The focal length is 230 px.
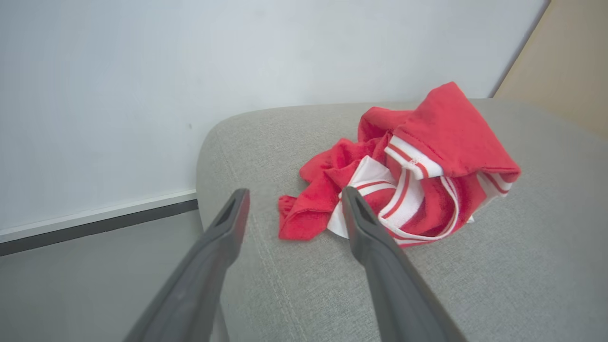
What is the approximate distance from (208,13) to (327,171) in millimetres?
358

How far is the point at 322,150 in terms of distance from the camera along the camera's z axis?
31.2 cm

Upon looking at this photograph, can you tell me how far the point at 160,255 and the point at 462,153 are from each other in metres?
0.582

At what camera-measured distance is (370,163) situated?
201 mm

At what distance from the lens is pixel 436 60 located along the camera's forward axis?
0.701m

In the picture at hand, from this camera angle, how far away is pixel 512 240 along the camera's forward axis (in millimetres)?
207

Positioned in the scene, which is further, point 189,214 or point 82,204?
point 189,214

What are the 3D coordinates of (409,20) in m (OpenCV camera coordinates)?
(0.264, -0.369, 0.565)

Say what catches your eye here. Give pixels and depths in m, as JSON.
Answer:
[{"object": "seat", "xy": [475, 285], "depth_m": 0.176}]

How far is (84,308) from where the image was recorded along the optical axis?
40.5 centimetres

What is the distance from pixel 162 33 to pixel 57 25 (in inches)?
5.31

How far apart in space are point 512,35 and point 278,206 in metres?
1.081

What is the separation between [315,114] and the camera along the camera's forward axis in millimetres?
397

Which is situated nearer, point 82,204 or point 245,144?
point 245,144

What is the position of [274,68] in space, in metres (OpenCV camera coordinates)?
(-0.061, -0.217, 0.498)

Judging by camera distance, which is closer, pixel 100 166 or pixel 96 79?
pixel 96 79

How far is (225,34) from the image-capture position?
16.36 inches

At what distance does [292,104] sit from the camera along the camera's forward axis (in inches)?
22.57
